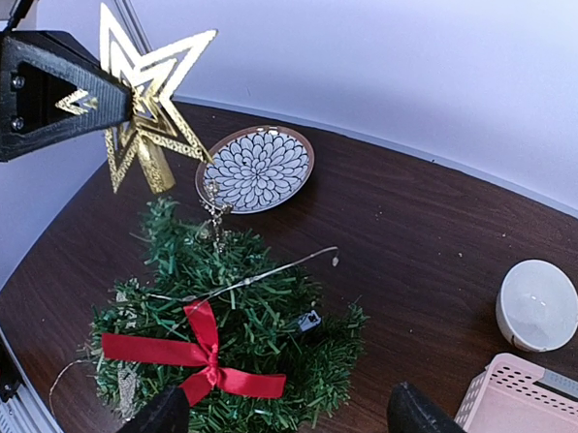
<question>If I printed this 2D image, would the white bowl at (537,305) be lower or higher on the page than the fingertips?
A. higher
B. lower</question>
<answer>A</answer>
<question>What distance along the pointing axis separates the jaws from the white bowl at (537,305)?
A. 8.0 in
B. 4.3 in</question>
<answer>A</answer>
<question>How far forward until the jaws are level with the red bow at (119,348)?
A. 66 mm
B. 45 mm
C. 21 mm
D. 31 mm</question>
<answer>D</answer>
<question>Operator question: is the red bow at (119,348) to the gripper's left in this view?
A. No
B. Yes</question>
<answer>B</answer>
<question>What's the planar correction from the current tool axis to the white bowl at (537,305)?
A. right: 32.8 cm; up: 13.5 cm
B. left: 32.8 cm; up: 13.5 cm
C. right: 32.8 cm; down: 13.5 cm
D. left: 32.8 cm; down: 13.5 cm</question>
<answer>C</answer>
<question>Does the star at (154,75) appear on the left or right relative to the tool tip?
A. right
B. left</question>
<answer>B</answer>
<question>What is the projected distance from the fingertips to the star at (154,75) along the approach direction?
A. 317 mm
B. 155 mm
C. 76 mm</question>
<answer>C</answer>
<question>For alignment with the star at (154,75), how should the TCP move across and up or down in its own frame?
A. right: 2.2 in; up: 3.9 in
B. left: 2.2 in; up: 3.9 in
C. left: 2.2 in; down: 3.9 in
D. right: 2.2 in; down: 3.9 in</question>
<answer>B</answer>
